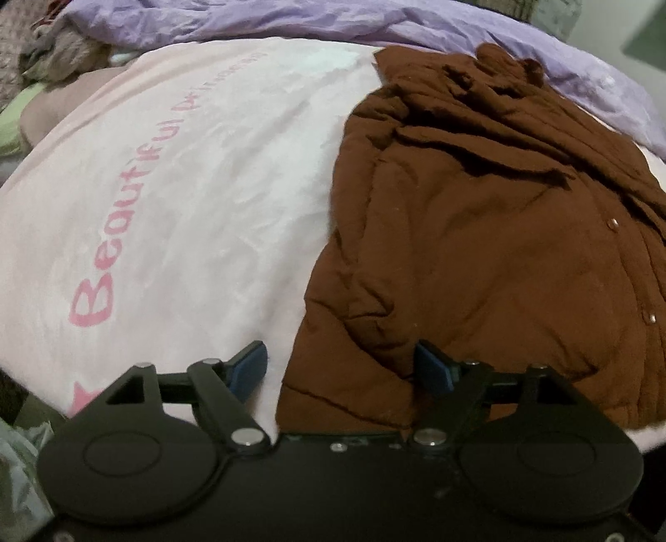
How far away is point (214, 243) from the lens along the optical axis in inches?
7.26

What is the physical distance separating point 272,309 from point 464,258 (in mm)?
116

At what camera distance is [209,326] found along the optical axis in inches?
6.07

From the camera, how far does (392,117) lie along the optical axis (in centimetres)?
24.8

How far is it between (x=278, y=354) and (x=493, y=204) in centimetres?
17.1

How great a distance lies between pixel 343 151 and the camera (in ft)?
0.711

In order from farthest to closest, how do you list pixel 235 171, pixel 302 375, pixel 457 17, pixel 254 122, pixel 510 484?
pixel 457 17, pixel 254 122, pixel 235 171, pixel 302 375, pixel 510 484

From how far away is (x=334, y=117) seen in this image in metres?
0.281

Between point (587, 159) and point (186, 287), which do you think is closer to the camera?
point (186, 287)

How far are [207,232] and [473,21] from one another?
2.301 feet

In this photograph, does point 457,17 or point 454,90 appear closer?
point 454,90

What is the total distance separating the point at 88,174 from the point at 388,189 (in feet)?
0.913

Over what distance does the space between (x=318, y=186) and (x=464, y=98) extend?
202 mm

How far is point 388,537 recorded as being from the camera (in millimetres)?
34

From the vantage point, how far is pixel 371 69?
0.373 metres

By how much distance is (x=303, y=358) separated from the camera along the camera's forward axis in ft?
0.485

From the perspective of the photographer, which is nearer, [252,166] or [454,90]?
[252,166]

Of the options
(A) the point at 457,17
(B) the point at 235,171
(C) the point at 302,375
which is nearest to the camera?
(C) the point at 302,375

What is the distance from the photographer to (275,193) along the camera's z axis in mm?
213

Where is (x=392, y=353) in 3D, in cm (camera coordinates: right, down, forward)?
(2.6, 4.0, 14.7)

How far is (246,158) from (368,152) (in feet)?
0.322

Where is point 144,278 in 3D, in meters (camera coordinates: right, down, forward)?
(-0.120, 0.004, 0.165)

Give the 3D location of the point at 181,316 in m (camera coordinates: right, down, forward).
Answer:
(-0.087, 0.025, 0.155)
